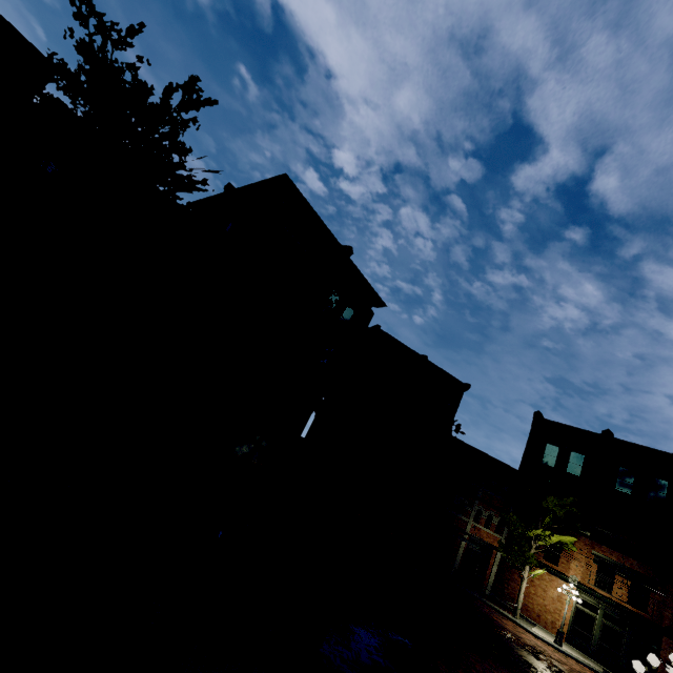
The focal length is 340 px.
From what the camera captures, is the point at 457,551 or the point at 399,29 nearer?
the point at 457,551

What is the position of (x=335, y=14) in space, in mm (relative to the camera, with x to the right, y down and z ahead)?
(-116, -71297, 74438)

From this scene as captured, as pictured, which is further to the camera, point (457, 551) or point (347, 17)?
point (347, 17)

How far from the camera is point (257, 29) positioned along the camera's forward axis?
234 feet

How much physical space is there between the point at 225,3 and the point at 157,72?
1938 cm

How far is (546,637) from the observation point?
21750mm

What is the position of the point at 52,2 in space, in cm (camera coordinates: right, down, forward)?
(-4763, -5590, 5634)

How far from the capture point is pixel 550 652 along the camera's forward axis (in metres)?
19.4

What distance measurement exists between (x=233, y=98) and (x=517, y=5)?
2743 inches

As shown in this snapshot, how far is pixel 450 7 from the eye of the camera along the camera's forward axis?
77938 millimetres

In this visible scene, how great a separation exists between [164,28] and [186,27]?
4205 mm

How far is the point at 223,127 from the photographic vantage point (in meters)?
76.3

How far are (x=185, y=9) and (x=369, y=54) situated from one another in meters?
40.0

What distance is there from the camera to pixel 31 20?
55812mm

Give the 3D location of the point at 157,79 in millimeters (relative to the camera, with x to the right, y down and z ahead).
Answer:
(-36131, -51813, 67812)

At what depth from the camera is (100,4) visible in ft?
195

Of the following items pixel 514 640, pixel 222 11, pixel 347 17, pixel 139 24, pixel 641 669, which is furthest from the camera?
pixel 347 17

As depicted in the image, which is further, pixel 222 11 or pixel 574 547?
pixel 222 11

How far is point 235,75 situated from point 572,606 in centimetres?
9859

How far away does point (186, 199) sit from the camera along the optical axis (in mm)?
77750

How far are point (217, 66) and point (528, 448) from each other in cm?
8960

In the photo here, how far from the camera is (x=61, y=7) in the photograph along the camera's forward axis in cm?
5719

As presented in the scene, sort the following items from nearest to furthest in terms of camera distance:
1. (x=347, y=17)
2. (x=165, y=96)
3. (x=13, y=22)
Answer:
(x=165, y=96), (x=13, y=22), (x=347, y=17)
